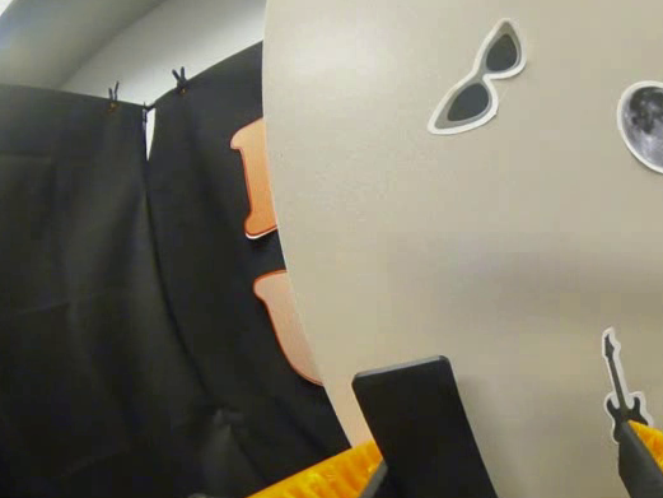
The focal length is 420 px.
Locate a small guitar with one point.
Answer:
[619, 400]

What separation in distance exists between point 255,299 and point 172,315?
0.900ft

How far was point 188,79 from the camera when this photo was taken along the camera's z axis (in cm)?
115.0

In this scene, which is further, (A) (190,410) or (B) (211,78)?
(B) (211,78)

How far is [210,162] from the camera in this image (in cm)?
104.2

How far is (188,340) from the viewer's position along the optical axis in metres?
1.027

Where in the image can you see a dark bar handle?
(446, 478)

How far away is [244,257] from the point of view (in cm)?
97.1

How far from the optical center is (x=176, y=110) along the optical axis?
1.144 metres

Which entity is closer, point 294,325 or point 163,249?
point 294,325

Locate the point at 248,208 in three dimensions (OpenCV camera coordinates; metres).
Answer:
(-0.200, -0.105, 0.969)

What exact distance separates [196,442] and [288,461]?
250 mm

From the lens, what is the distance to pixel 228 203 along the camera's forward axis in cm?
100.1

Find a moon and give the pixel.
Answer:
[659,126]

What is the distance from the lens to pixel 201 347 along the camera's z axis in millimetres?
1015

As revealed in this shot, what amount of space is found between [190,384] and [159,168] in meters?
0.649

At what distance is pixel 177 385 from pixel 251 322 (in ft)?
0.982

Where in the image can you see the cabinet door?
(563, 256)

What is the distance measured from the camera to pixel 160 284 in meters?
1.054

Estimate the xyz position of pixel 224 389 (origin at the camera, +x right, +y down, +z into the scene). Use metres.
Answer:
(-0.302, 0.384, 0.992)
